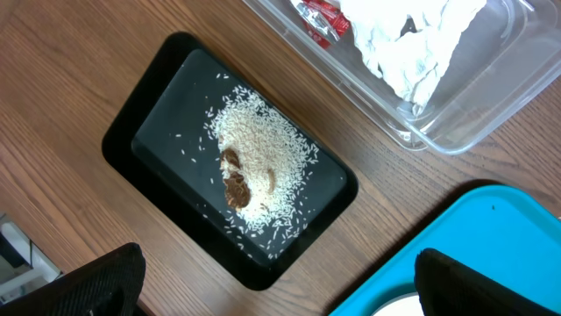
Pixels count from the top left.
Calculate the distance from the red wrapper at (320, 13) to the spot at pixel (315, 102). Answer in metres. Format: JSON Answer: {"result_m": 0.094}
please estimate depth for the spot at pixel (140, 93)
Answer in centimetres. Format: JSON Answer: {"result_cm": 34.5}
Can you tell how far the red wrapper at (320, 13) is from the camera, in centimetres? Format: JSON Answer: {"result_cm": 27.1}
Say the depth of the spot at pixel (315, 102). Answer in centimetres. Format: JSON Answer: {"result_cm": 32.9}
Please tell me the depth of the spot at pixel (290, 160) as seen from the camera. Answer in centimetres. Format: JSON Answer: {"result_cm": 34.0}
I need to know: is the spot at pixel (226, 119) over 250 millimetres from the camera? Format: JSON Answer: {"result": true}
